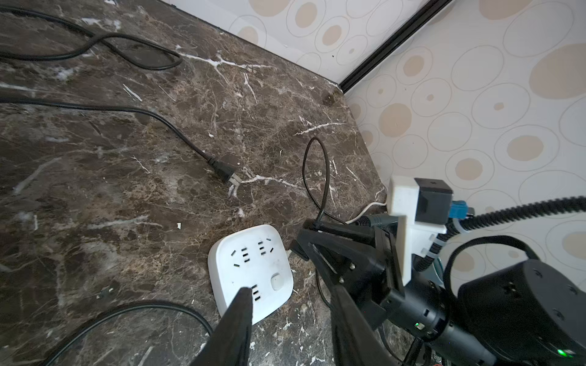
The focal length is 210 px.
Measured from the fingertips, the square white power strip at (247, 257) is 16.6cm away.
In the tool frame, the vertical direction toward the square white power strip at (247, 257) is down.
